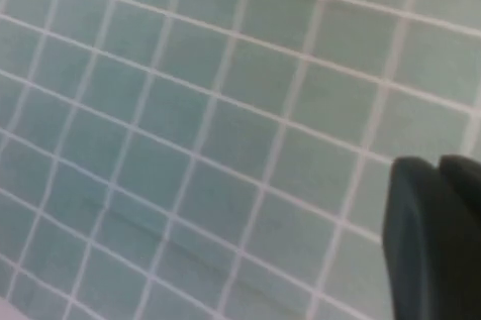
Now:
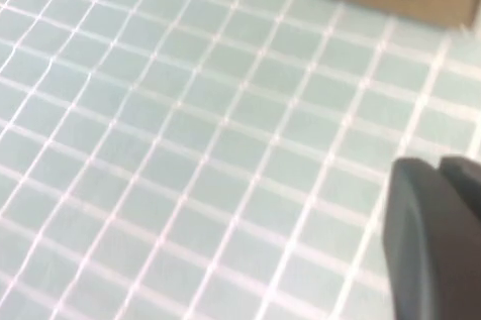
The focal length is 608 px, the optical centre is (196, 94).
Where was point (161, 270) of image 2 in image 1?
[201, 191]
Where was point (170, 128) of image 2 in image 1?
[193, 0]
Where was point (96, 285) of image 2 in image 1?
[128, 212]
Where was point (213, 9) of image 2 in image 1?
out of view
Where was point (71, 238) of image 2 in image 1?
[93, 156]
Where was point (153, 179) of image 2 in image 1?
[179, 73]
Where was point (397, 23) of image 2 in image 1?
out of view
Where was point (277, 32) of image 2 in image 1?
out of view
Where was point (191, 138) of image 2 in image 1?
[222, 11]
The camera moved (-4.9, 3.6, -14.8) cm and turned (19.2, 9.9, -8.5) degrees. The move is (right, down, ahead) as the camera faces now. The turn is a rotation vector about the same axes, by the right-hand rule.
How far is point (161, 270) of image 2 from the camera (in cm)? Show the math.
Same point in image 1: (201, 191)
Lens distortion: small
With the camera's turn undone = (201, 191) rotated by (-19.2, -9.9, 8.5) degrees = (55, 415)
Shift in y = 415 - 270 = 145 px
Pixels from centre = 415 - 94 = 321 px
Depth = (focal length * move down - pixels from centre * move ahead) / shift = (608 * 3.6 - 321 * (-14.8)) / 145 = (2188.8 - (-4750.8)) / 145 = 6939.6 / 145 = 47.9 cm
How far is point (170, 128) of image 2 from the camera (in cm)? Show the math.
Same point in image 1: (193, 0)
Lens distortion: small
With the camera's turn undone = (193, 0) rotated by (-19.2, -9.9, 8.5) degrees = (85, 198)
Shift in x = 85 - 170 = -85 px
Pixels from centre = 85 - 196 = -111 px
Depth = (focal length * move right - pixels from centre * move ahead) / shift = (608 * (-4.9) - (-111) * (-14.8)) / (-85) = (-2979.2 - 1642.8) / (-85) = -4622 / (-85) = 54.4 cm
